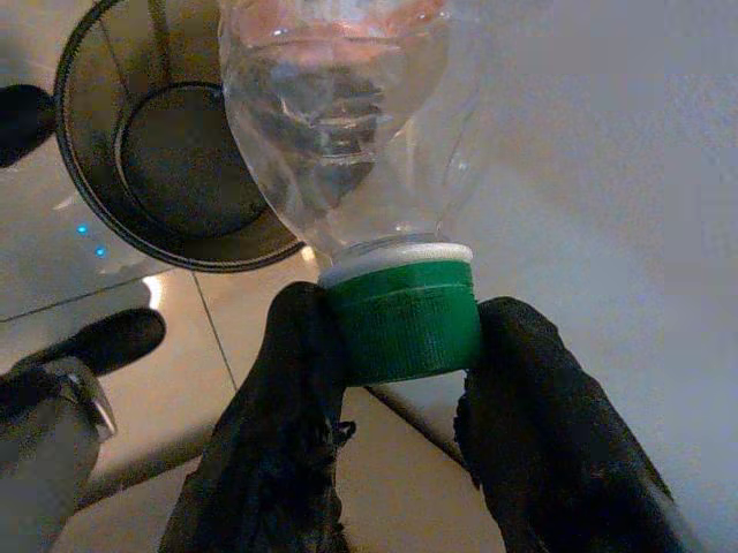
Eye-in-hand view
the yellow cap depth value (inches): not in this picture
more remote of the point at (369, 363) and the point at (147, 311): point at (147, 311)
green cap in frame: yes
distant one of the point at (386, 195), the point at (166, 106): point at (166, 106)
